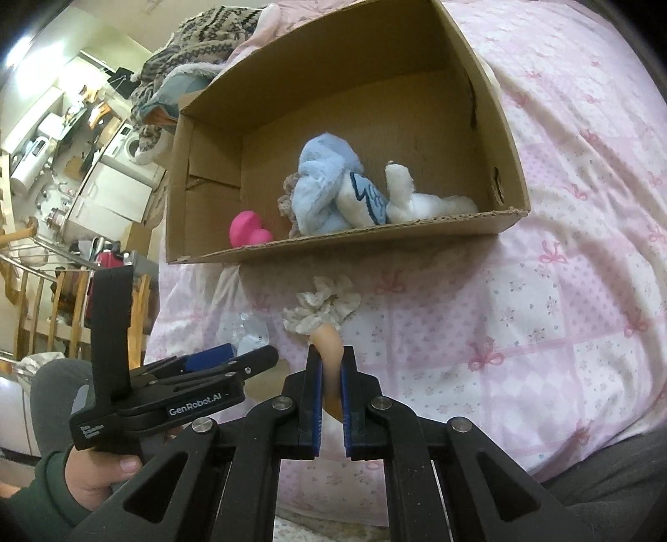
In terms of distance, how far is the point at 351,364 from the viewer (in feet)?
0.338

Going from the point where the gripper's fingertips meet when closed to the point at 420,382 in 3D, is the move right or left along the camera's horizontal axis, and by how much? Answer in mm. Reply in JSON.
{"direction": "right", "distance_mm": 59}

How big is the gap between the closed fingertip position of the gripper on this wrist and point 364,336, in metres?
0.065

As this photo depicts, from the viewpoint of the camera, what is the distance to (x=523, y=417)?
0.352 feet

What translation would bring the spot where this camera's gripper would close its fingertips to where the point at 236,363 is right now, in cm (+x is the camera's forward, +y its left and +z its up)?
(4.3, 7.0, -1.7)

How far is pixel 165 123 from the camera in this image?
0.415 m

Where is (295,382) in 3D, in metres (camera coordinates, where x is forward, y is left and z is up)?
(0.095, 0.014, -0.036)

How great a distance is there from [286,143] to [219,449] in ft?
0.959

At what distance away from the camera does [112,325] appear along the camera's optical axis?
0.106 meters

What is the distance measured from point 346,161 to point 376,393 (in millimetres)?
150

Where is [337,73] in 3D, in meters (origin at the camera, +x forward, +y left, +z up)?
(0.185, -0.006, 0.212)

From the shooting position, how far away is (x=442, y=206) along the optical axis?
162 mm

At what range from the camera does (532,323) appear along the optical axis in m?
0.127

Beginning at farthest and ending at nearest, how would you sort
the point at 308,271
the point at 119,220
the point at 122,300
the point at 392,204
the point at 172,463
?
the point at 119,220, the point at 308,271, the point at 392,204, the point at 122,300, the point at 172,463

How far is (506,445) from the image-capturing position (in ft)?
0.341

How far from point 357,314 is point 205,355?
15.3 cm

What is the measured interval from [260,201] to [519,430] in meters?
0.320

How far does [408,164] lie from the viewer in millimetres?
195

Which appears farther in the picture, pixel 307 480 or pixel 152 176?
pixel 152 176

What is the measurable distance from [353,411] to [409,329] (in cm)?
10.9

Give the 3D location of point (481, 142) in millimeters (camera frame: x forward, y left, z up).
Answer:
(140, -109, 106)

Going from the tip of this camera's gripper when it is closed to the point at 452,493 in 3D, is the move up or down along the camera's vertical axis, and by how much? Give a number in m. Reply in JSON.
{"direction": "down", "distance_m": 0.020}

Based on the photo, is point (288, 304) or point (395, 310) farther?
point (288, 304)

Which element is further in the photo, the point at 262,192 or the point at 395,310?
the point at 262,192

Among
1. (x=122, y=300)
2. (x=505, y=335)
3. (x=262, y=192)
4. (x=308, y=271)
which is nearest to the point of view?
(x=122, y=300)

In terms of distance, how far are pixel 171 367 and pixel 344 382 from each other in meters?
0.183

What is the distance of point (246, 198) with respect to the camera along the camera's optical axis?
11.50 inches
